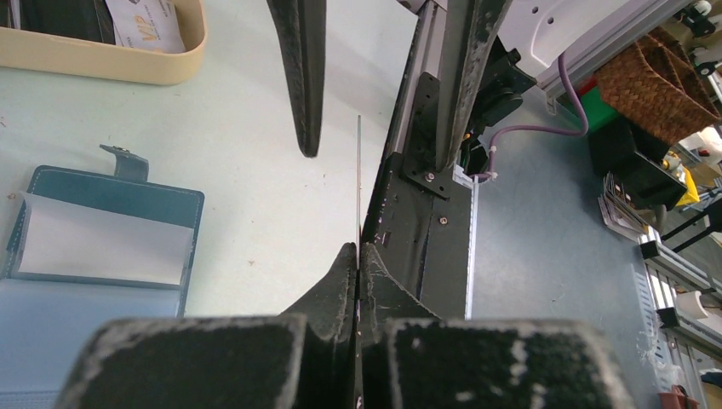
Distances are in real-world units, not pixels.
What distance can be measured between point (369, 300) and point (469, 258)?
1.160 feet

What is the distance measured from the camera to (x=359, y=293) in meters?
0.093

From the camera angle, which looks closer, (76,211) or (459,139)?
(459,139)

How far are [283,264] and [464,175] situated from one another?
0.903ft

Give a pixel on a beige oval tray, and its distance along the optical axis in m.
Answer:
(111, 62), 0.282 m

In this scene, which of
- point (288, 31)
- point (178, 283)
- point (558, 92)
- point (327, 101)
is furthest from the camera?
point (558, 92)

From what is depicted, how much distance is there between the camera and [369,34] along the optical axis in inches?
20.21

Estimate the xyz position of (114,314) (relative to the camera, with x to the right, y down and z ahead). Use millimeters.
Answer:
(-157, 69, 229)

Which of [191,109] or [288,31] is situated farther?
[191,109]

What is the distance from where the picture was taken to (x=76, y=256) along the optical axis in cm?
23.1

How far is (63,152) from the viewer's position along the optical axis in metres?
0.265

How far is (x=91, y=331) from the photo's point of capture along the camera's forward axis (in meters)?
0.221

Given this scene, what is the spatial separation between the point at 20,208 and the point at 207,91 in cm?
17.5

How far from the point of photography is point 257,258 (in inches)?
11.92

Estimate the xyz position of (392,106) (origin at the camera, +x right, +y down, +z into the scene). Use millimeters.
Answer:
(38, -129, 472)

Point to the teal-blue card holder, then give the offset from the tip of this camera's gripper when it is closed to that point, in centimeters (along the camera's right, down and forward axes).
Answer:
(102, 247), offset (-16.9, 1.0, 8.8)

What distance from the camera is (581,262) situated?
0.527 m

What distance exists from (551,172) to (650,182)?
193 millimetres

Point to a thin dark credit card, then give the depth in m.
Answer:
(358, 170), 0.395 m

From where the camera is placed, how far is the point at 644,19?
573 millimetres
